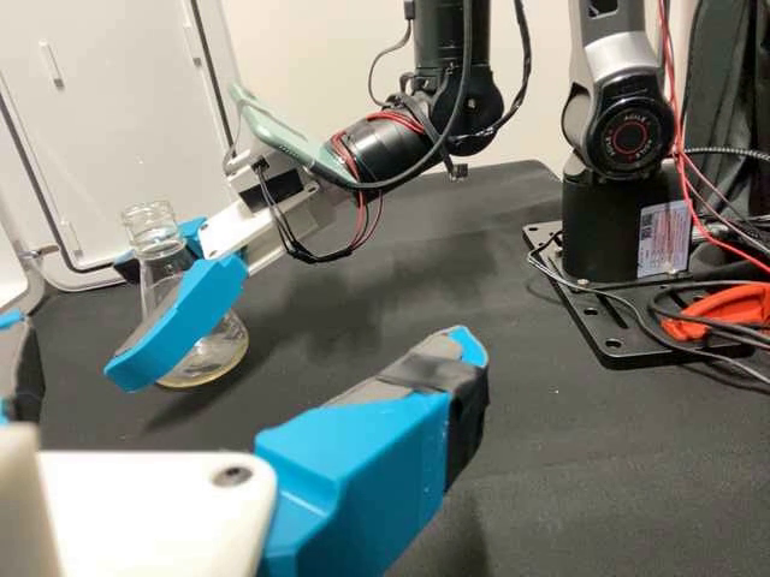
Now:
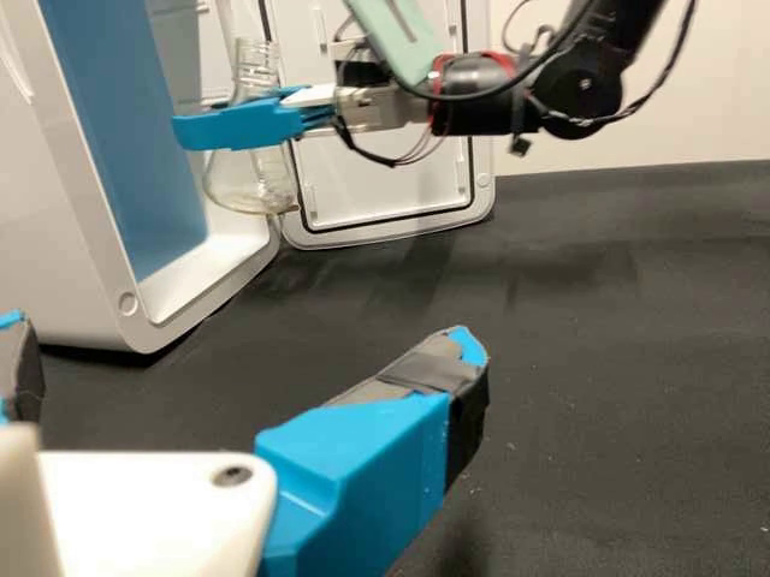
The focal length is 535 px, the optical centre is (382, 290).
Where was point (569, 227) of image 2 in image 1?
[340, 239]
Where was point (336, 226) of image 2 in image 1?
[106, 263]
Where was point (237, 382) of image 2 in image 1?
out of view
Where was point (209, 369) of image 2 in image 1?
out of view
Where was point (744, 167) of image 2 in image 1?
[486, 172]
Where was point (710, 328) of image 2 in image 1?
[431, 314]
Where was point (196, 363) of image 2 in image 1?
out of view
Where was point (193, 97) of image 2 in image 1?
out of view
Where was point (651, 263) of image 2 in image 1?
[399, 264]
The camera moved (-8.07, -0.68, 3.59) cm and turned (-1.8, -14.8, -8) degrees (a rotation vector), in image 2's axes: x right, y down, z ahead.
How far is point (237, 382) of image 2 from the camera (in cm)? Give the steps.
Match in image 1: out of view, so can't triangulate
Depth ≈ 40.4 cm
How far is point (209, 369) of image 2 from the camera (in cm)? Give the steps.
Match in image 1: out of view, so can't triangulate
Depth ≈ 42.7 cm
